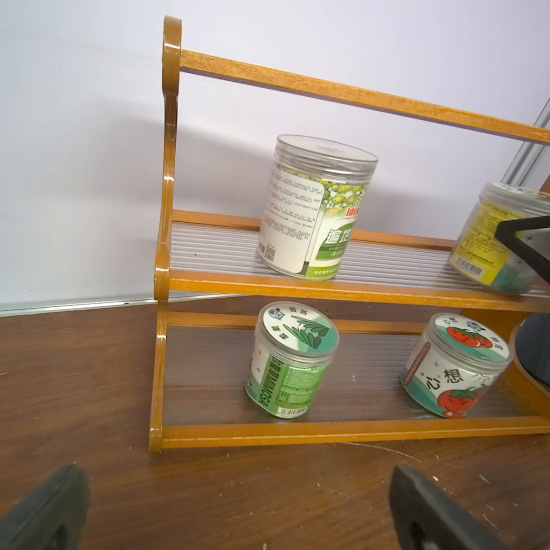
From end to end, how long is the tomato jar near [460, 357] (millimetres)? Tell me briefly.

It's about 112 mm long.

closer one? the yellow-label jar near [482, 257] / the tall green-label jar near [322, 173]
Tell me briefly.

the tall green-label jar

